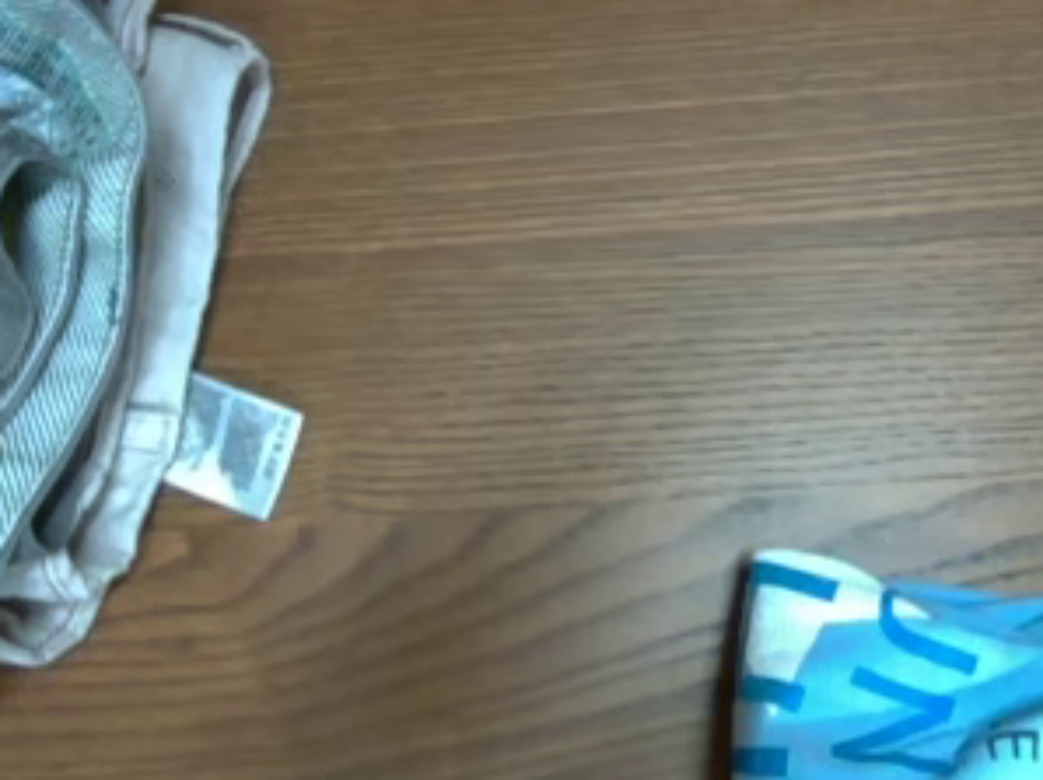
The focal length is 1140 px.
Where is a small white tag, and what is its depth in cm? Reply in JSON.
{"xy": [236, 431], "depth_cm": 36.4}
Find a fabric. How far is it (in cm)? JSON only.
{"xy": [1006, 753], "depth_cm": 30.2}
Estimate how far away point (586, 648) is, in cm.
36.5
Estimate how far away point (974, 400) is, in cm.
37.6
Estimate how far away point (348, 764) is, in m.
0.359
